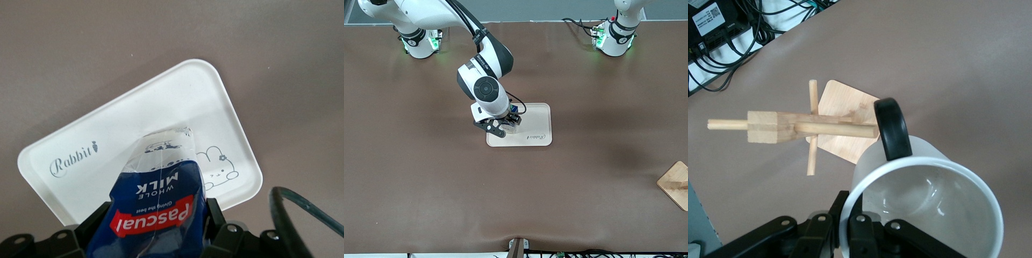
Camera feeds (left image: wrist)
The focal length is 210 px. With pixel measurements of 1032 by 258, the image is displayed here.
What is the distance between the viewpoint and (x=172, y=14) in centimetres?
24.7

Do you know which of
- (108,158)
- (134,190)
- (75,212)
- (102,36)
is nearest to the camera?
(134,190)

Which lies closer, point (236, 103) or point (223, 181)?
point (236, 103)

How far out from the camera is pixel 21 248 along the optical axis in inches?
3.76

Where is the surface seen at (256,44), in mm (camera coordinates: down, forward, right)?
(-106, 257, 104)

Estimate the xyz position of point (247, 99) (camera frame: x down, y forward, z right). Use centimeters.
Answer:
(-4.1, 27.7, 9.9)

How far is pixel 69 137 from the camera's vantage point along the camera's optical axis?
291 mm

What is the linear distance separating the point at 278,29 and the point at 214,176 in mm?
212

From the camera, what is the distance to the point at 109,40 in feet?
0.84

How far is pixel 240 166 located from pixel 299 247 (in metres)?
0.22

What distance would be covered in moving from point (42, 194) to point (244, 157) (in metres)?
0.31

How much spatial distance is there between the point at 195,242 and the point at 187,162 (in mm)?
72

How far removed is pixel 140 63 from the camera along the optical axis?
0.866 ft

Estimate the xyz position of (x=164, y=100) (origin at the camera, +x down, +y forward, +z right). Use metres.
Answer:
(-0.038, 0.275, -0.012)

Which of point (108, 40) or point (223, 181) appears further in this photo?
point (223, 181)

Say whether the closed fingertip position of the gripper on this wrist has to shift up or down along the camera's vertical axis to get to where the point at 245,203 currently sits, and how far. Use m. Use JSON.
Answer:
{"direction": "down", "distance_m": 0.057}

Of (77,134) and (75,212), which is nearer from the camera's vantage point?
(77,134)

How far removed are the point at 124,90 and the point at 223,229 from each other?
21.6 cm

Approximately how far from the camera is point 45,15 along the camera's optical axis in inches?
9.75

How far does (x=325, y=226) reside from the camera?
341mm

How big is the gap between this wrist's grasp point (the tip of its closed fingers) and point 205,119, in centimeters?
15.0

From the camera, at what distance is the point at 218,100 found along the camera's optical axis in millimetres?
274

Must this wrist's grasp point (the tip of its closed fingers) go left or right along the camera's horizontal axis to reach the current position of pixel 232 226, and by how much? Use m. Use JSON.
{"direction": "right", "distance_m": 0.043}

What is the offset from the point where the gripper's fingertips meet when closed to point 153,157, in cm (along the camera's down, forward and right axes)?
(-3.5, 2.7, -0.7)

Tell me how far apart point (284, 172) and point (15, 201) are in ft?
1.38

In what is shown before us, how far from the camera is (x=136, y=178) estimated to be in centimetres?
16.3

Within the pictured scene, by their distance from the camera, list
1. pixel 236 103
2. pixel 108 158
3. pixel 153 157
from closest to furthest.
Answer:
pixel 153 157 → pixel 236 103 → pixel 108 158
